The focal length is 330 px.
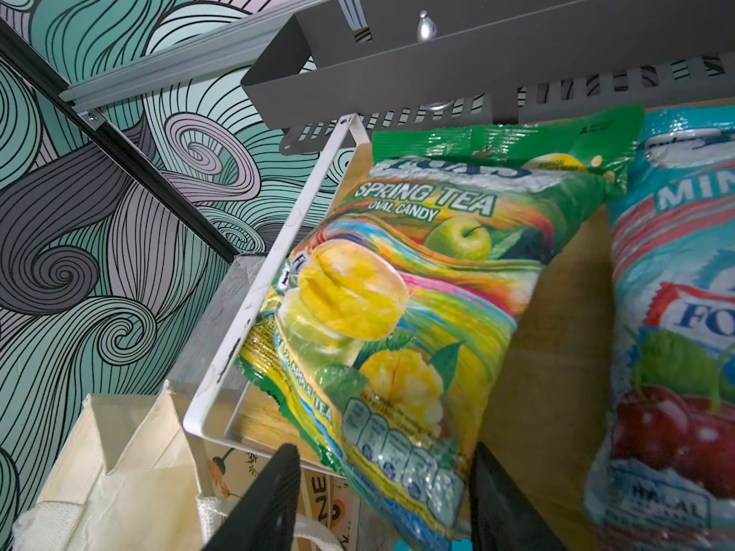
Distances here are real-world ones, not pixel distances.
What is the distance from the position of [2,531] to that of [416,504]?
31.14 inches

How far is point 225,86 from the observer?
460 millimetres

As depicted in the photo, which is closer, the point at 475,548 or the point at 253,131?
the point at 475,548

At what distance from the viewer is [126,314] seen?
0.664 meters

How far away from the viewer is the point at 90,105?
1.734ft

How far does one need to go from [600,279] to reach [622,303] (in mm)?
32

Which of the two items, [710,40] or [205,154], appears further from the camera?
[205,154]

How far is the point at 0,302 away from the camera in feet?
1.689

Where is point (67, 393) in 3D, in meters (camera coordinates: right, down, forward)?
(-0.521, 0.192, 0.590)

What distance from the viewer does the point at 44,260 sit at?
0.556 meters

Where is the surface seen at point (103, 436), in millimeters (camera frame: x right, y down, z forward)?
(-201, 115, 257)

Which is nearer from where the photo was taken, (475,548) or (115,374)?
(475,548)

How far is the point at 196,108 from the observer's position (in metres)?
0.510

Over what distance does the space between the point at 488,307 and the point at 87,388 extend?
0.775 meters

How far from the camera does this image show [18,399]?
53.8 cm

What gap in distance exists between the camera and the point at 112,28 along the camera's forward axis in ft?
1.447

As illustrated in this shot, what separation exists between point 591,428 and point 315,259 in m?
0.114
